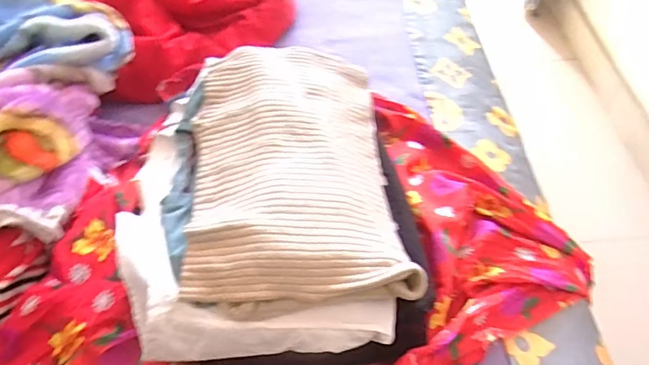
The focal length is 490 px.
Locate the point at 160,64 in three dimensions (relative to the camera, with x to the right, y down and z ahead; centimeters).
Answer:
(-36.6, -26.3, 108.2)

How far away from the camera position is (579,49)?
1.977 meters

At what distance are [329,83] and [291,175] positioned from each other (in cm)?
25.8

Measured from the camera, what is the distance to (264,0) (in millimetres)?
1213

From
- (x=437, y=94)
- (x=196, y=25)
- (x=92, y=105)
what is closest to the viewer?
(x=92, y=105)

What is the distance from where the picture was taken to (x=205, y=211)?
25.67 inches

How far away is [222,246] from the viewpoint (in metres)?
0.588

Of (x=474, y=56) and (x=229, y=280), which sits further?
(x=474, y=56)

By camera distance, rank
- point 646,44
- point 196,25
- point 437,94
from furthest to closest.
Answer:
point 646,44 → point 196,25 → point 437,94

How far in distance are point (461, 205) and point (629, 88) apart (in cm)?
132.2

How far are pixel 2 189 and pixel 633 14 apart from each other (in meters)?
1.956

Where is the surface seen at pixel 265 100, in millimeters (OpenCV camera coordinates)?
(-93, -130, 765)

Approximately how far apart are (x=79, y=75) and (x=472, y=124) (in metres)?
0.790

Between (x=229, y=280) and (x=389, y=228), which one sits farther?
(x=389, y=228)

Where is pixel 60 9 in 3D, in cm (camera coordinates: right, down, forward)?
(-52.0, -34.1, 95.6)

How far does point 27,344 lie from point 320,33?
94.7 centimetres

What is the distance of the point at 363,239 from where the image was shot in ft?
2.054

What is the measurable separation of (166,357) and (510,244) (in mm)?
571

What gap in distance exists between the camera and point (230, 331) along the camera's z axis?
56.1cm

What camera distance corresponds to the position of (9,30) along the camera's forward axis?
933 millimetres

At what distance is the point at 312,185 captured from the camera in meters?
0.647

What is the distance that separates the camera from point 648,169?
1.662 metres

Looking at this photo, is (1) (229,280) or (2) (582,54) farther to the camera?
(2) (582,54)
